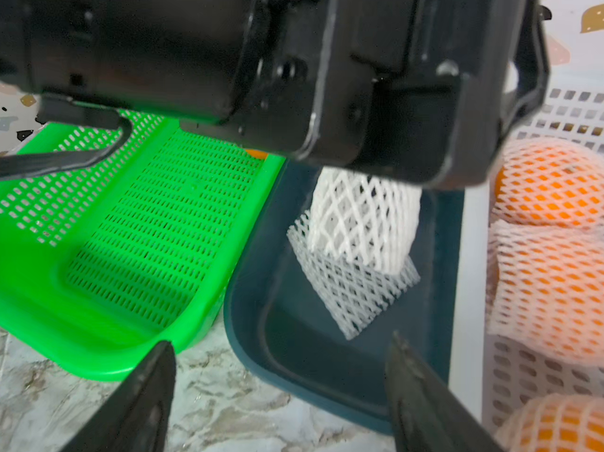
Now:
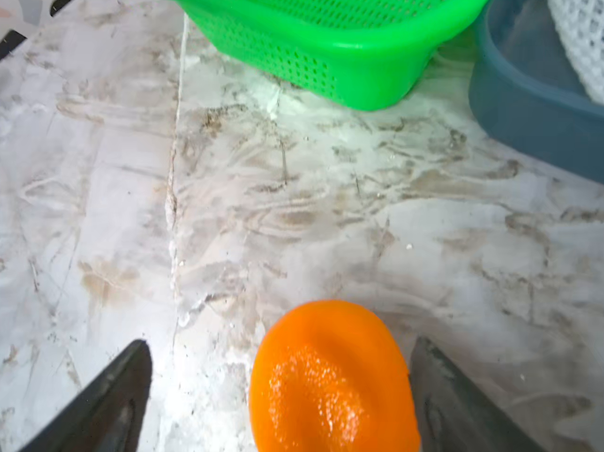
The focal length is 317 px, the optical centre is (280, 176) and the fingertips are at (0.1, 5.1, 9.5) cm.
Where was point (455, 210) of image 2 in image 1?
[245, 450]
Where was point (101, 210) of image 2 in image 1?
out of view
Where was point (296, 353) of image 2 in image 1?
out of view
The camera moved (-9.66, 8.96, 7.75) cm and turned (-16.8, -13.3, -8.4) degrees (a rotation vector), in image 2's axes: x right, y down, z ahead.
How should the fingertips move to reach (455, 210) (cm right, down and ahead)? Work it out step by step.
In image 1: (245, 450)
Lens distortion: small
Without the rotation = (245, 450) rotated by (16.8, 13.3, 8.4) degrees = (292, 314)
Disparity in x = 292 - 455 = -163 px
Pixels from centre = 292 - 280 = 12 px
Depth = (focal length * move right - pixels from centre * move ahead) / disparity = (317 * (-9.66) - 12 * 7.75) / (-163) = (-3062.22 - 93) / (-163) = -3155.22 / (-163) = 19.4 cm
Right of the camera: about 10.8 cm
Down from the camera: about 1.9 cm
Offset = (right, down, depth) - fingertips = (10.8, 1.9, 19.4) - (0.1, 5.1, 9.5) = (10.7, -3.2, 9.9) cm
Would the fingertips close on that exact spot? no
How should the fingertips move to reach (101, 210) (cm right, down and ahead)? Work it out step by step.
In image 1: out of view, so can't triangulate
Depth: about 26.7 cm
Right of the camera: about -15.1 cm
Down from the camera: about 2.7 cm
Offset = (right, down, depth) - fingertips = (-15.1, 2.7, 26.7) - (0.1, 5.1, 9.5) = (-15.2, -2.4, 17.2) cm
Would the fingertips close on that exact spot? no
